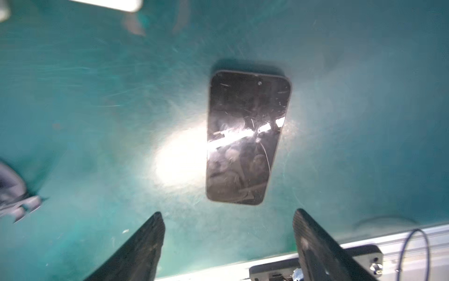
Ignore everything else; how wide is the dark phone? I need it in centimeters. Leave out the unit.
7.3
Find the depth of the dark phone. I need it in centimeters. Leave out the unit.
14.5
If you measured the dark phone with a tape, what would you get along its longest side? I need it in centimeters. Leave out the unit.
14.2
